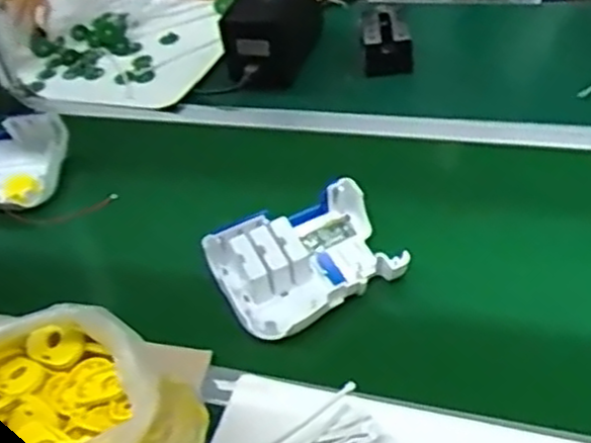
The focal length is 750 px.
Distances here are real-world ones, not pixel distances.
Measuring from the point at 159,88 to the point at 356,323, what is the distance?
546mm

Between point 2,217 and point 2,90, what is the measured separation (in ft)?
0.85

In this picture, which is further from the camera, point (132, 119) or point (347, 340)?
point (132, 119)

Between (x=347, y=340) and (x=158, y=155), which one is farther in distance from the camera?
(x=158, y=155)

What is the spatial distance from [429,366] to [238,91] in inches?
18.85

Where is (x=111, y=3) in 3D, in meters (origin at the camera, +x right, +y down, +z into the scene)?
(-0.319, -0.379, 1.300)

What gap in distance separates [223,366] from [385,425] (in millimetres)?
174

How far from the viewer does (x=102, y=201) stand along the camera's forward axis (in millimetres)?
961

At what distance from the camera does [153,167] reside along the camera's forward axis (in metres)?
1.00

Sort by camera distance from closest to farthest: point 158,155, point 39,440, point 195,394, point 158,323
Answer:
point 39,440 < point 195,394 < point 158,323 < point 158,155

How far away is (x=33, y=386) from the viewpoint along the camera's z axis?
57.8 centimetres

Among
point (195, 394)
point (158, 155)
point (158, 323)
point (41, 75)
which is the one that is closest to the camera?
point (195, 394)

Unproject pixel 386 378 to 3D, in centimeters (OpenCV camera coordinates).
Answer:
(9.4, 16.3, 77.9)

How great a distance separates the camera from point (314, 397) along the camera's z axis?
0.69 metres

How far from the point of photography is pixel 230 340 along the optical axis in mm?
832

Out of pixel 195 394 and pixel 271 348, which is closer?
pixel 195 394

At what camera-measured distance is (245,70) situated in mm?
1066

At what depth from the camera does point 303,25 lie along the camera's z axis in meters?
1.11

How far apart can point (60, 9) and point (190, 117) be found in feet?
1.48

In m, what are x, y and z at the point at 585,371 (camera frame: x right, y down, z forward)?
(0.288, 0.149, 0.750)

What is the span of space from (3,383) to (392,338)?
37.9 cm

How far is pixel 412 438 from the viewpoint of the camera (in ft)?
2.13

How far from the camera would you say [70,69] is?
3.812 ft
